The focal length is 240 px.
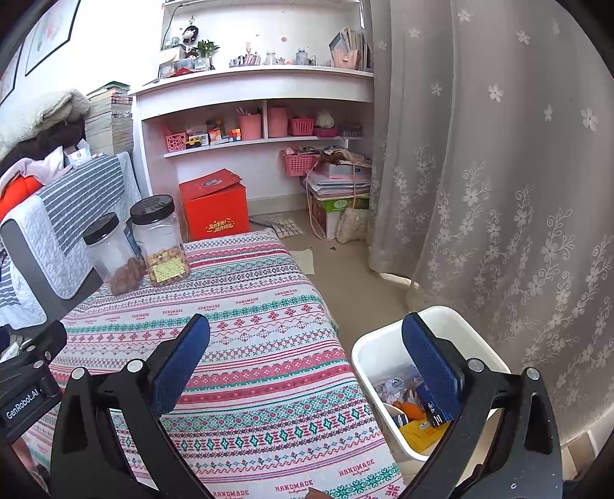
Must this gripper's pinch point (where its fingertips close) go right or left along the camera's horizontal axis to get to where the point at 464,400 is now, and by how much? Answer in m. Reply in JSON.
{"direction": "right", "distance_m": 0.049}

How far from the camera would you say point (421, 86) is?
49.6 centimetres

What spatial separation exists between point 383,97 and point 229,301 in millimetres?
770

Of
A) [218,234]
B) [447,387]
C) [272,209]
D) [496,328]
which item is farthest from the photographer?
[272,209]

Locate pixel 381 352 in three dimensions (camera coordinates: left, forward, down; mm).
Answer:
(-127, 364, 175)

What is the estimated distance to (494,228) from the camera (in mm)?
429

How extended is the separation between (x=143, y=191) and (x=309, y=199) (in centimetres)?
90.3

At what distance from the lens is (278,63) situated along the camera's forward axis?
0.873 m

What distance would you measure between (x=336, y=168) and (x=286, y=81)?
0.412m

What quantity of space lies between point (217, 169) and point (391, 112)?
91.8cm

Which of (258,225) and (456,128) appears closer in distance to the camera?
(456,128)

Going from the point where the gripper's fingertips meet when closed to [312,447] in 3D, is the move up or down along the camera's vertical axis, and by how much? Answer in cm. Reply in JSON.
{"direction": "down", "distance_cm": 18.7}

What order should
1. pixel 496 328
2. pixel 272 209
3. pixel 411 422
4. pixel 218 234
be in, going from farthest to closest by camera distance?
pixel 272 209, pixel 218 234, pixel 496 328, pixel 411 422

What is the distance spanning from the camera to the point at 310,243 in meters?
1.083

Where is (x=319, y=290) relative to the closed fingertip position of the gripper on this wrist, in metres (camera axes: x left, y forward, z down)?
(-0.042, 0.694, 0.106)

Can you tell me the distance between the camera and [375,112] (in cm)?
71.8

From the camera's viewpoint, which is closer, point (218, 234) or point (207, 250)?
point (207, 250)

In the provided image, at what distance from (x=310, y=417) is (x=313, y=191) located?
86.5cm

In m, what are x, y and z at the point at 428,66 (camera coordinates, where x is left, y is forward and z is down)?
(-0.339, 0.444, -0.515)

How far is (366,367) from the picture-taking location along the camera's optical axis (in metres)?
0.368

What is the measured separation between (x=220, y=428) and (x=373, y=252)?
763 millimetres

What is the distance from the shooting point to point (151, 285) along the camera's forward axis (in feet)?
1.384

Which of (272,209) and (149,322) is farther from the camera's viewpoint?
(272,209)

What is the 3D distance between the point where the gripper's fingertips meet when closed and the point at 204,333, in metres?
0.058

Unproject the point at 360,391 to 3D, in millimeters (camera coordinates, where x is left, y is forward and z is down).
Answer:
(-70, 263, 185)

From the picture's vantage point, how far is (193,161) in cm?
107.9

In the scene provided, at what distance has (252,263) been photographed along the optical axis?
1.622ft
